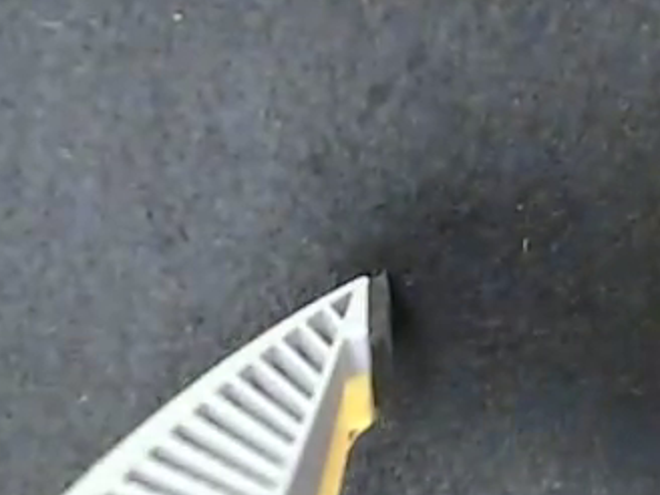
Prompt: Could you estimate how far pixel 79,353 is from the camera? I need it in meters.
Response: It's 0.169 meters away.

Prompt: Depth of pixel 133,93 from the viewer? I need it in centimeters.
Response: Pixel 133,93 sits about 15.5 centimeters away.

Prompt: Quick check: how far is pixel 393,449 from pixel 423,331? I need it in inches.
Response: My estimate is 0.9 inches.

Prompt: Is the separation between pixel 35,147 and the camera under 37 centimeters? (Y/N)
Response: Y.

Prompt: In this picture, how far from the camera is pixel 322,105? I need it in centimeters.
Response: Around 14.8 centimeters.

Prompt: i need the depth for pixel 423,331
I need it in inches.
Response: Maybe 6.1 inches.

